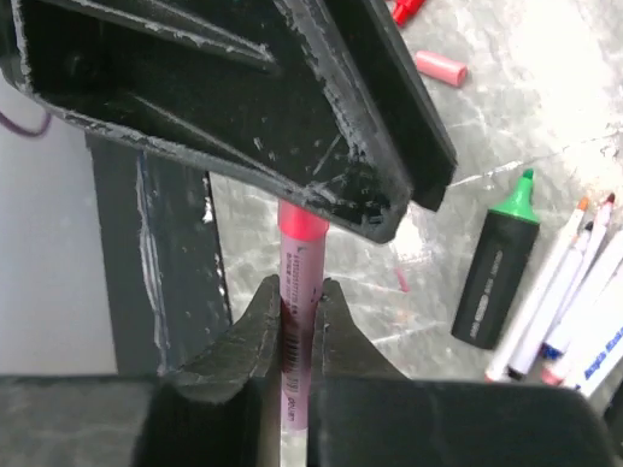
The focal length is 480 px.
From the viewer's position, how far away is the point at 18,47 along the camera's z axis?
9.3cm

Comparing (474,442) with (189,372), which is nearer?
(474,442)

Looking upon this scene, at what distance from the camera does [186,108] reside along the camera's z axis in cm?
10.1

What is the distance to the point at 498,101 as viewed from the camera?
0.886 ft

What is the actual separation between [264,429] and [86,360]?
39.3cm

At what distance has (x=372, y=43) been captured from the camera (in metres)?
0.084

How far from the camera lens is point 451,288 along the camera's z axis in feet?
0.894

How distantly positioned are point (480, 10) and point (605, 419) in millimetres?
234

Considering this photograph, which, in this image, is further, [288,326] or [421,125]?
[288,326]

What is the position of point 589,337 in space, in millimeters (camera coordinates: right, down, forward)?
(136, 51, 227)

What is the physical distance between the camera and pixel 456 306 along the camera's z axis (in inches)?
10.65

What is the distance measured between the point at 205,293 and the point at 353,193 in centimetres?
28.5

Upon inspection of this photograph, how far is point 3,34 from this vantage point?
96 millimetres

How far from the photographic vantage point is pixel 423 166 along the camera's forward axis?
0.091 m

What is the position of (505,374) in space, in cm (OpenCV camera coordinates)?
(10.0, 7.3, 24.2)

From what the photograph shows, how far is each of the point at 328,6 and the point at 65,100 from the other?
2.35 inches

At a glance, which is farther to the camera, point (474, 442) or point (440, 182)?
point (440, 182)

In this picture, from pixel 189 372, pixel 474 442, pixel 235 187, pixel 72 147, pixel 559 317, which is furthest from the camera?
pixel 72 147

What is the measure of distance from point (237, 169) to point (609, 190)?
0.221 meters

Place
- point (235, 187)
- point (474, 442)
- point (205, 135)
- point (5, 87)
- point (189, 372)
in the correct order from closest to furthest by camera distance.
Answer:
point (474, 442) → point (189, 372) → point (205, 135) → point (235, 187) → point (5, 87)

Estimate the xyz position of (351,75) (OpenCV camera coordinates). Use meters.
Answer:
(0.007, -0.027, 0.080)

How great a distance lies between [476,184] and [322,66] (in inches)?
8.40

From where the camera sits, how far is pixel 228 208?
0.354 meters
